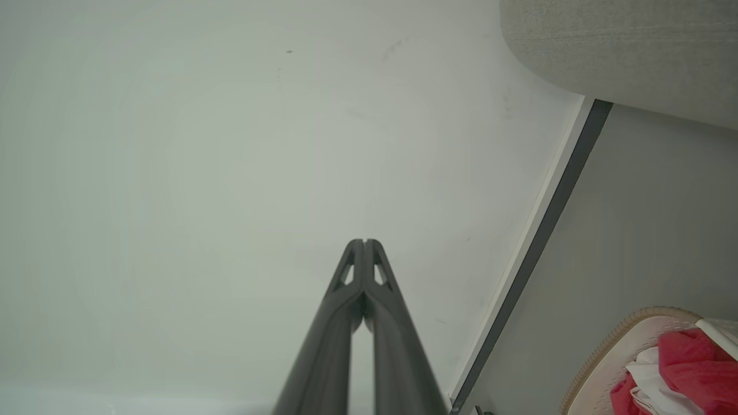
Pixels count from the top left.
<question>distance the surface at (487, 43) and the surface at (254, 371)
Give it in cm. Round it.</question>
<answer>100 cm</answer>
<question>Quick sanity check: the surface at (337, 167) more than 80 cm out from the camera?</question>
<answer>no</answer>
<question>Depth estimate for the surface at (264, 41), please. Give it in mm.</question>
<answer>436 mm</answer>
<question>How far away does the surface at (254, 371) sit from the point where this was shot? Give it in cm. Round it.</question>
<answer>85 cm</answer>
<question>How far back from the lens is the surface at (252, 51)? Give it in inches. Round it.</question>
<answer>17 in</answer>
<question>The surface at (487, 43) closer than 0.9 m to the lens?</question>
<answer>yes</answer>
